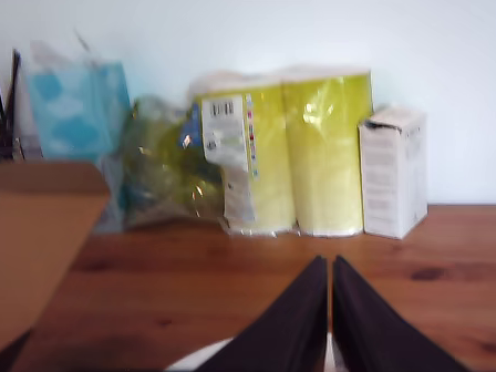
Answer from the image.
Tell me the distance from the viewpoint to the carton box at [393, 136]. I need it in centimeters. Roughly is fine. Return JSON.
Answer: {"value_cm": 61}
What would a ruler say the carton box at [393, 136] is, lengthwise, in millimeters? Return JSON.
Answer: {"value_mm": 172}
